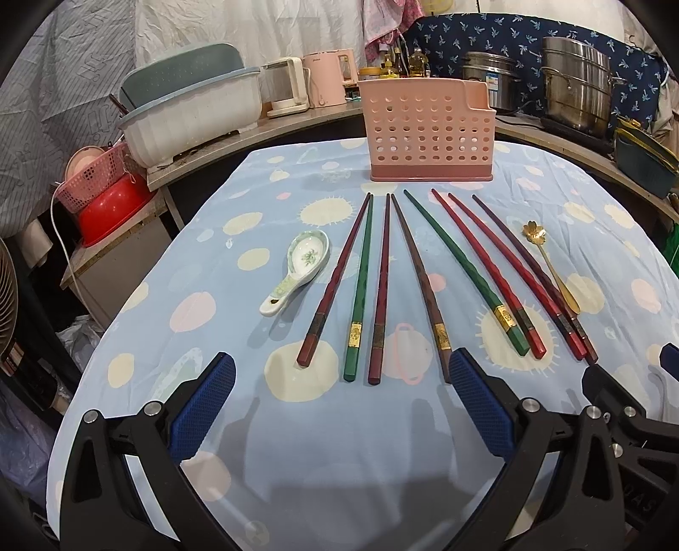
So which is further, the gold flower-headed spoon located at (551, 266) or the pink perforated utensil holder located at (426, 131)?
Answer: the pink perforated utensil holder
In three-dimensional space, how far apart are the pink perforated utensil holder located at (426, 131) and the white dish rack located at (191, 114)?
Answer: roughly 54.8 centimeters
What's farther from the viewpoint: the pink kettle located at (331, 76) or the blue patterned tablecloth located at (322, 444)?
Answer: the pink kettle
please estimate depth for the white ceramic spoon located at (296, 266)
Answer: roughly 22.3 centimeters
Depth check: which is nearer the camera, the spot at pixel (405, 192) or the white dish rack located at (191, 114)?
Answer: the spot at pixel (405, 192)
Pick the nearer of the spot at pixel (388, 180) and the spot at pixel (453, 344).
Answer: the spot at pixel (453, 344)
